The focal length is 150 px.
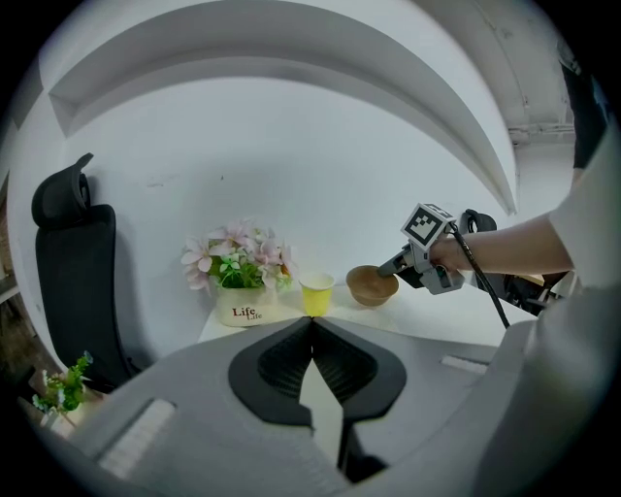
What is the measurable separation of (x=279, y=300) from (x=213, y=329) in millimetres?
160

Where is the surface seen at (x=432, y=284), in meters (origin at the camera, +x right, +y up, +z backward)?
(0.222, -0.069, -0.218)

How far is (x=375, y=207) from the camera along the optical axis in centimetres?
40.6

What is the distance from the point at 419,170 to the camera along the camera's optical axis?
431mm

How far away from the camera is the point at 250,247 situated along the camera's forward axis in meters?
0.216

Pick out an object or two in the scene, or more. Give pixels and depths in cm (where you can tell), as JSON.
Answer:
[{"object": "bowl", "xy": [372, 283]}, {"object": "cup", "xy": [317, 294], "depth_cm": 27.0}]

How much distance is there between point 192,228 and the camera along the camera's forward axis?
281 mm

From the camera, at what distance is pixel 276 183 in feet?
1.041

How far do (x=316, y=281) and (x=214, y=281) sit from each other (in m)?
0.200

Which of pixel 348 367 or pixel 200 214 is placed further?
pixel 200 214

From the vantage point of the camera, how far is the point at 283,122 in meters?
0.286

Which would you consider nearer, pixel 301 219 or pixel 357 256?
pixel 301 219

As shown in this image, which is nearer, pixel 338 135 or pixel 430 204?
pixel 430 204

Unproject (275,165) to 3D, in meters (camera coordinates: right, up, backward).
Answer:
(-0.082, 0.188, -0.307)

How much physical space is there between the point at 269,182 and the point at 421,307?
0.476 m

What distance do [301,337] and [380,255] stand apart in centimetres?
43.1

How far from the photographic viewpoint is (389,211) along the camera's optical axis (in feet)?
1.391

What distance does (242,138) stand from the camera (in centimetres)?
27.0
